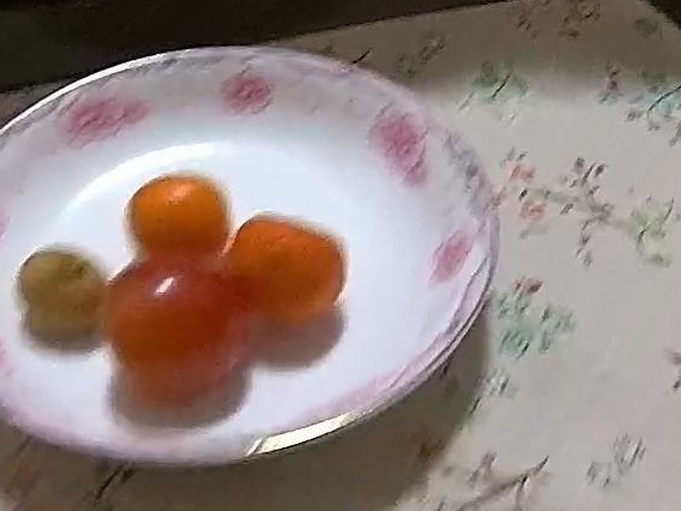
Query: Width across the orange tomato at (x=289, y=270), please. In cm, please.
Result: 3.5
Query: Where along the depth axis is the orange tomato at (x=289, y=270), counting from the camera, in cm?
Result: 25.7
